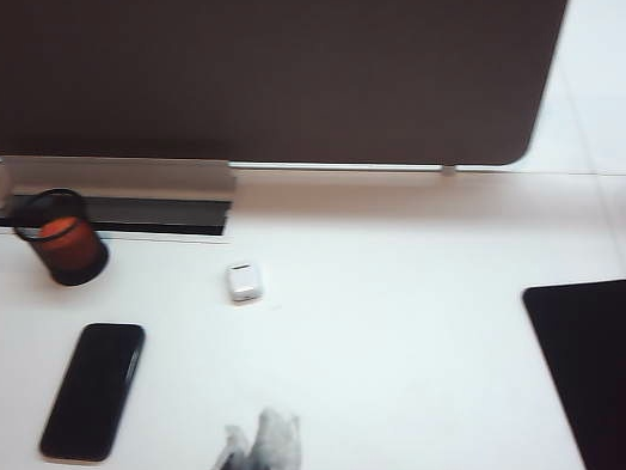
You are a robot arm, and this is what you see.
- Depth of the spot at (313, 178) from the viewer?
1. 32.8 inches
2. 131.5 inches
3. 82.8 inches
4. 52.1 inches
- 1
- Estimate how far from the lens the spot at (85, 229) is.
1. 27.7 inches
2. 16.5 inches
- 1
- Which one is closer up, the spot at (124, 456) or the spot at (448, 291)?
1. the spot at (448, 291)
2. the spot at (124, 456)
- 2
- The spot at (302, 360): less than 30 inches from camera?
1. Yes
2. No
- 1
